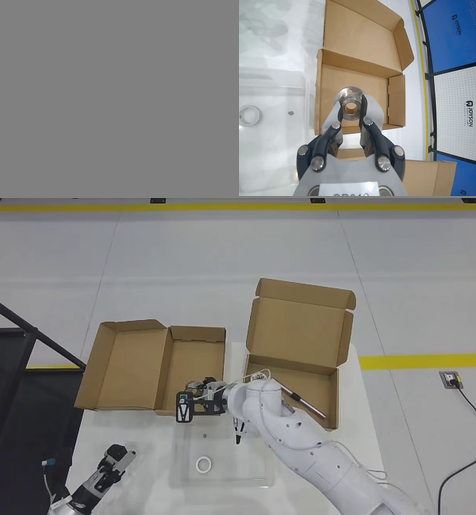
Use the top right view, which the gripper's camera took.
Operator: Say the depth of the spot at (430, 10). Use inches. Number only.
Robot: 57.2
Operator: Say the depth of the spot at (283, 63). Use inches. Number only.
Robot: 9.5
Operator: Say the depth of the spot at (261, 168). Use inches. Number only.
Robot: 7.9
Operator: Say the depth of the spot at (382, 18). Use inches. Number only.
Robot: 13.9
